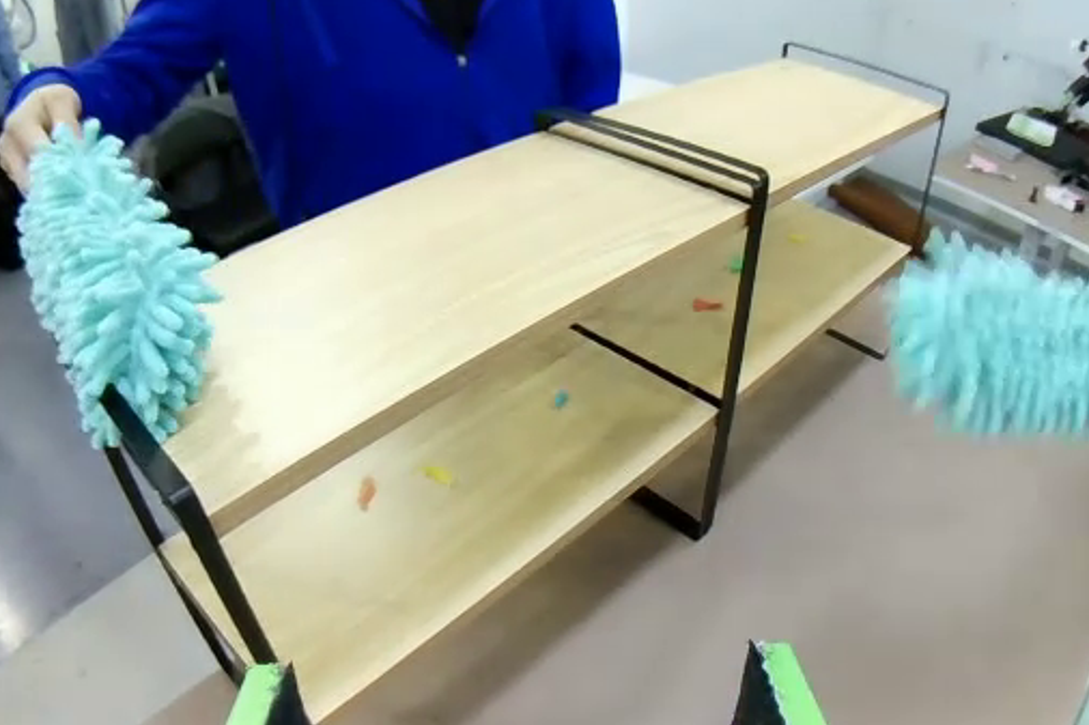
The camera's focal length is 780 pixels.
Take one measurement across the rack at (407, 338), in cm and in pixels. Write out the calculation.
Real span ≈ 27.7 cm
Edge pixels: (468, 159), (634, 499)
Span in the image = √((634 - 468)² + (499 - 159)²) = 378 px
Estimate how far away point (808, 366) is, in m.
0.903
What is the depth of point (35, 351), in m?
2.421
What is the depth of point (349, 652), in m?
0.465
